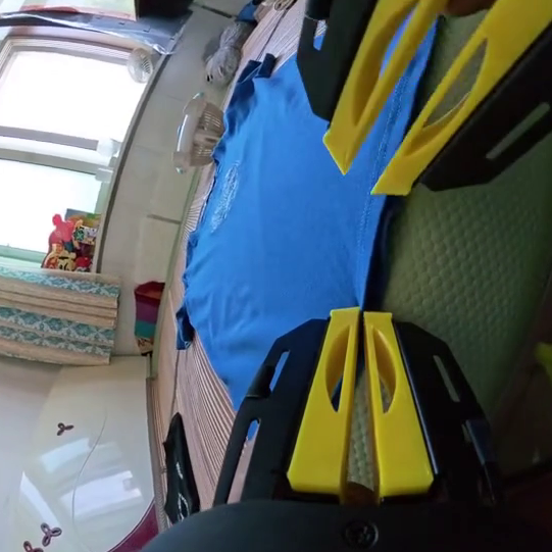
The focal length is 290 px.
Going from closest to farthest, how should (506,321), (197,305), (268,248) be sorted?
(506,321) < (268,248) < (197,305)

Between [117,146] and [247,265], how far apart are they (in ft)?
9.747

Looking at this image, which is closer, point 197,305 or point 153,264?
point 197,305

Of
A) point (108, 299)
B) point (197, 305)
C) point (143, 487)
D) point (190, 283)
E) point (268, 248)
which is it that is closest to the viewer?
point (268, 248)

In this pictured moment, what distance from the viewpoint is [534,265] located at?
213 millimetres

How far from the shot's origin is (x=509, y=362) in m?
0.221

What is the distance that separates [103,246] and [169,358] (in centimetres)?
168.2

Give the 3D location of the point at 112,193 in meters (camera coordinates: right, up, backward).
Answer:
(-1.651, 0.834, -2.663)

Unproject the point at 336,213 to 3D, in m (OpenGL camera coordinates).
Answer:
(0.067, 0.073, -0.324)

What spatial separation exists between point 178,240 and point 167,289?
0.455m

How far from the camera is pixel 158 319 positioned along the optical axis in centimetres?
303.7

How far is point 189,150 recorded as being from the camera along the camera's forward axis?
1.561 metres

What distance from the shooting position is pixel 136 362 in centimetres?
298.9

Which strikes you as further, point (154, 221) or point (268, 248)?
point (154, 221)

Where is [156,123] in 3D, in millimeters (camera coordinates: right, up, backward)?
(-1253, 1508, -2638)

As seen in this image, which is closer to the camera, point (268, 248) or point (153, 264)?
point (268, 248)

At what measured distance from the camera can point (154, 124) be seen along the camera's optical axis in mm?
2638

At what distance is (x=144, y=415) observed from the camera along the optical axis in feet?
7.040

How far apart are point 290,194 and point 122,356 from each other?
3345mm

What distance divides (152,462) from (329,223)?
77.70 inches

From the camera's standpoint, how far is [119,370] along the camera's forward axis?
2.766m

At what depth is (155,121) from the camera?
2630 mm

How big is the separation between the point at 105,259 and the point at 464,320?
3.230m
